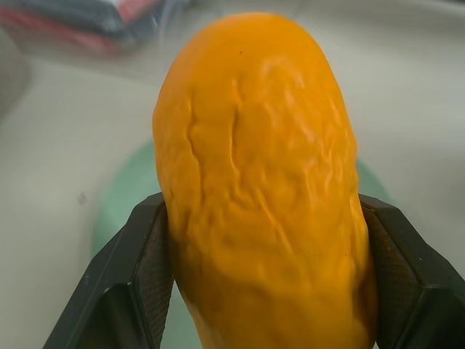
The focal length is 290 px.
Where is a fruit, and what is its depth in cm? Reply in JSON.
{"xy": [261, 188], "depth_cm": 6.2}
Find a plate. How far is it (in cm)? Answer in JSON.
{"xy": [115, 211], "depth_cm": 18.1}
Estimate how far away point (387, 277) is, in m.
0.066
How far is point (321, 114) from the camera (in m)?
0.067
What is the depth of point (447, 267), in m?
0.061
